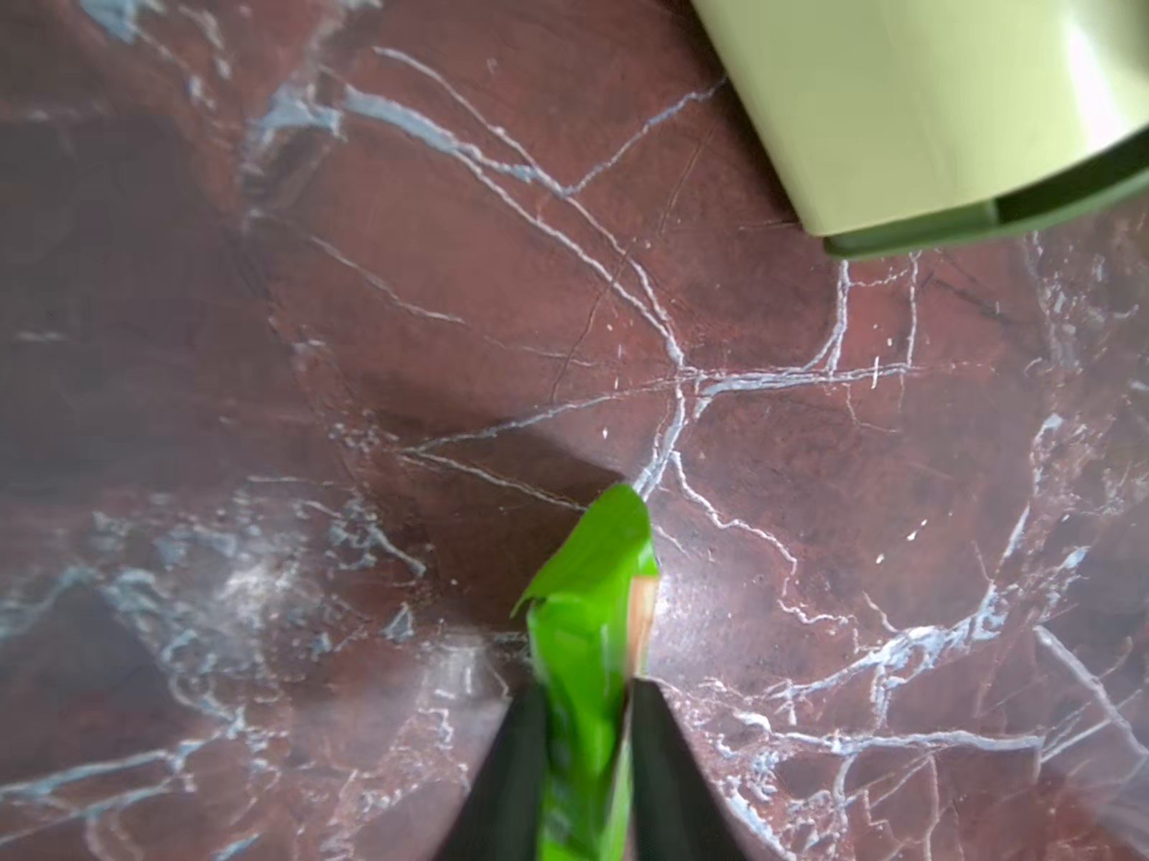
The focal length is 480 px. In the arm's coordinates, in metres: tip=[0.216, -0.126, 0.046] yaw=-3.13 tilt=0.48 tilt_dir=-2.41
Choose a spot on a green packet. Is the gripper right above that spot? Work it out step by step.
Green packet: pixel (587, 634)
Spot straight below the gripper: (585, 701)
Error right in the image ≈ -0.003 m
Error up in the image ≈ 0.019 m
Image right, in the arm's axes = (cos(yaw), sin(yaw)) = (cos(-3.13), sin(-3.13)) = (-1.000, -0.012)
Image up, in the arm's axes = (-sin(yaw), cos(yaw)) = (0.012, -1.000)
Move = error right × image right + error up × image up = -0.003 × (-1.000, -0.012) + 0.019 × (0.012, -1.000) = (0.003, -0.019) m
New position = tip + move = (0.216, -0.126) + (0.003, -0.019) = (0.219, -0.145) m
Distance to move = √(0.003² + (-0.019)²) = 0.019 m
Lined up (within 0.02 m)? 0.019 < 0.02, so yes
